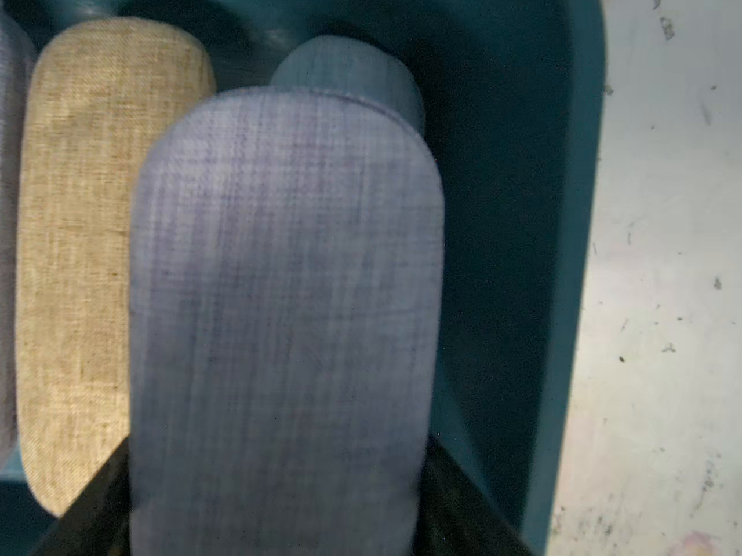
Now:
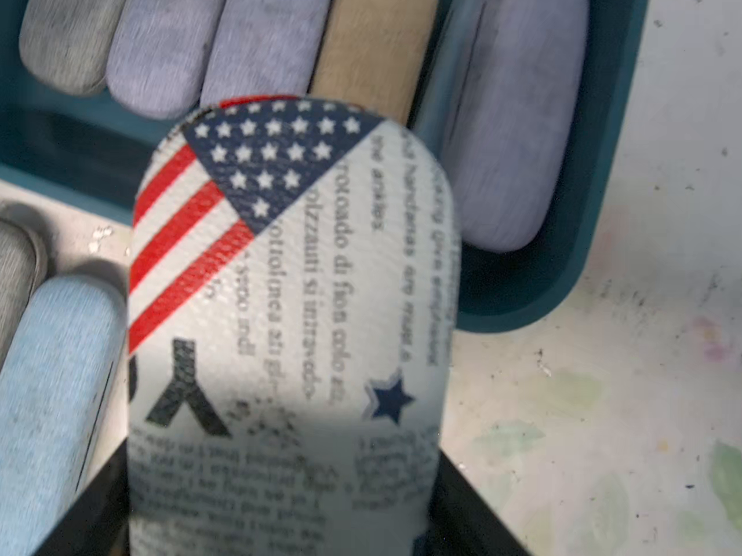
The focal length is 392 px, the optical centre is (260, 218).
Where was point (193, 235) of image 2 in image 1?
moved
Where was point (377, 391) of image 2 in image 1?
moved
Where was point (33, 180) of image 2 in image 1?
out of view
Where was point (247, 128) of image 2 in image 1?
moved
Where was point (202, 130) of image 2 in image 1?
moved
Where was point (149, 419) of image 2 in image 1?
moved
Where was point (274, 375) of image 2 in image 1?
out of view
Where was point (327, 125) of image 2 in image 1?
moved
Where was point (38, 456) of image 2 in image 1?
out of view
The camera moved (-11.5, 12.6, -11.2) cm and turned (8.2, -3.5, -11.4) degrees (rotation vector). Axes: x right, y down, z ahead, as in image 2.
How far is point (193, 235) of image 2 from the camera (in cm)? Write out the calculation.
Same point in image 1: it moved, so can't triangulate
Depth by eye ≈ 6.3 cm
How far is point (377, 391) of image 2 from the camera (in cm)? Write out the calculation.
Same point in image 1: it moved, so can't triangulate
Depth by eye ≈ 6.2 cm
